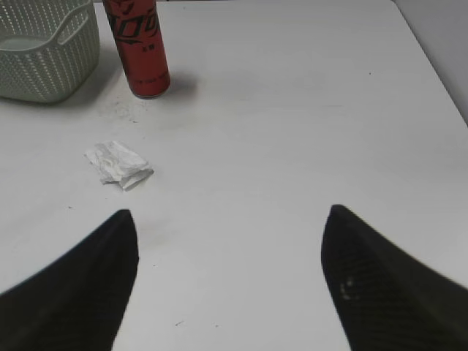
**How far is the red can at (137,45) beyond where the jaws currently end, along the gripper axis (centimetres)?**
Approximately 32 centimetres

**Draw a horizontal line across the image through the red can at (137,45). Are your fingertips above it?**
No

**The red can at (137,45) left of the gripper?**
Yes

